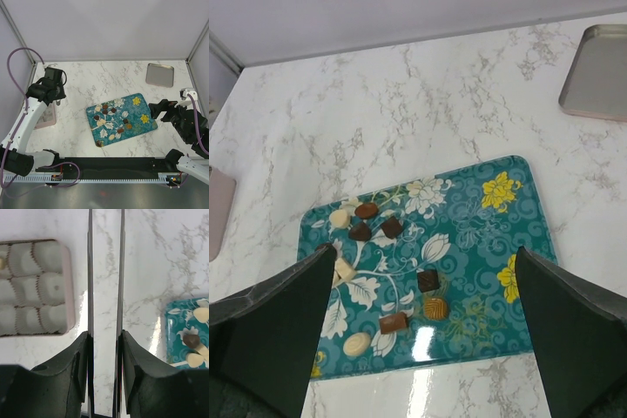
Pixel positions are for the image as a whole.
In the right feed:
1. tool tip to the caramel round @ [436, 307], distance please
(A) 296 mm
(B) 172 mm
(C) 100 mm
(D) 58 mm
A
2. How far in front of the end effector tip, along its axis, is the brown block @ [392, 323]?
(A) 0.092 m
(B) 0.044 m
A
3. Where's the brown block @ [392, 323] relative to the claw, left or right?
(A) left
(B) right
A
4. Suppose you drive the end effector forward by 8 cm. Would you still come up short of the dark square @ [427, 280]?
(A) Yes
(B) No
A
